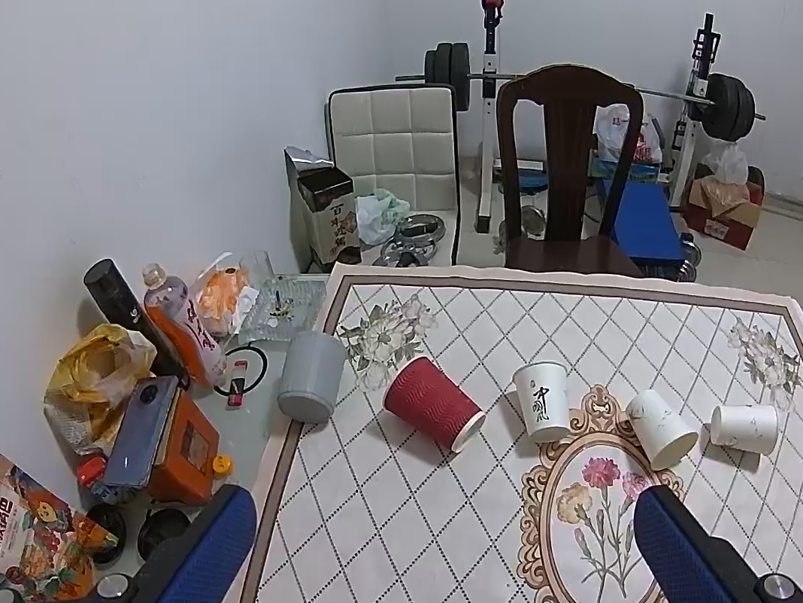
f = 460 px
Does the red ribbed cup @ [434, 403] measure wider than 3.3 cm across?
yes
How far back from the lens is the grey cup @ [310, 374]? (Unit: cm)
In this image, the depth of the grey cup @ [310, 374] is roughly 58.0 cm.
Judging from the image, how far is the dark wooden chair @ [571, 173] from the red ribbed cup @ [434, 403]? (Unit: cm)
A straight line from the dark wooden chair @ [571, 173] to the red ribbed cup @ [434, 403] would be 96.5 cm long.
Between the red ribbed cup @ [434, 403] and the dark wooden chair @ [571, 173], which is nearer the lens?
The dark wooden chair @ [571, 173] and the red ribbed cup @ [434, 403] differ in depth, and the closer of them is the red ribbed cup.
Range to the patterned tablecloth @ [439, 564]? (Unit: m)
The patterned tablecloth @ [439, 564] has a depth from the camera of 0.487 m.
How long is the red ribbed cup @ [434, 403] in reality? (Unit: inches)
The estimated length of the red ribbed cup @ [434, 403] is 4.6 in.
